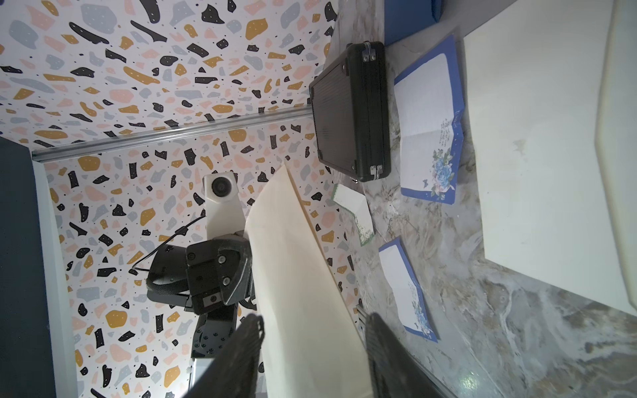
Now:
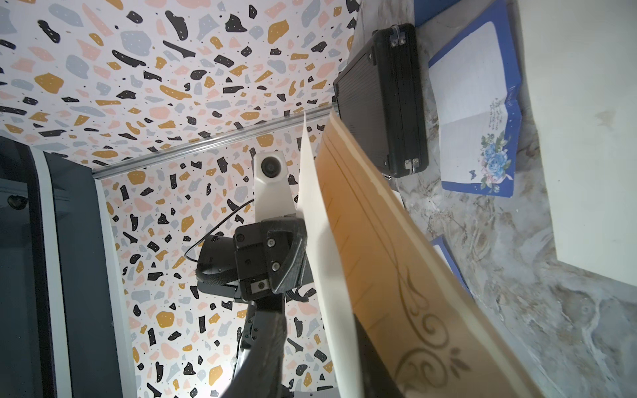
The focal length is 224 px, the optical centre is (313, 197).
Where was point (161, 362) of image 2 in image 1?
[109, 365]
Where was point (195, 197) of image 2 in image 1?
[157, 188]
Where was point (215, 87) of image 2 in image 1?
[186, 75]
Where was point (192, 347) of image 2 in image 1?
[147, 348]
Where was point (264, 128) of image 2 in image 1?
[237, 123]
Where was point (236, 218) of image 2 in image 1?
[202, 213]
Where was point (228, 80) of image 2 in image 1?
[201, 70]
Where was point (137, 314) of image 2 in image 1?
[83, 314]
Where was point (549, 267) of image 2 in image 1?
[479, 264]
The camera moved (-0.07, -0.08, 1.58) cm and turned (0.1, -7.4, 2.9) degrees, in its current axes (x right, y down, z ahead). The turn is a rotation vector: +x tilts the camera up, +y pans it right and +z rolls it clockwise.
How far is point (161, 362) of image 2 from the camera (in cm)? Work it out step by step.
In image 1: (109, 365)
Lens distortion: small, but non-square pixels can throw off triangulation
Depth: about 78.0 cm
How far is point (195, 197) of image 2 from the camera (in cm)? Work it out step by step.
In image 1: (157, 188)
Lens distortion: small
Without the rotation = (157, 188) rotated by (-0.1, 7.4, -2.9) degrees = (196, 196)
Parallax in x = 196 - 195 = 1 px, too small to triangulate
Depth: about 84.6 cm
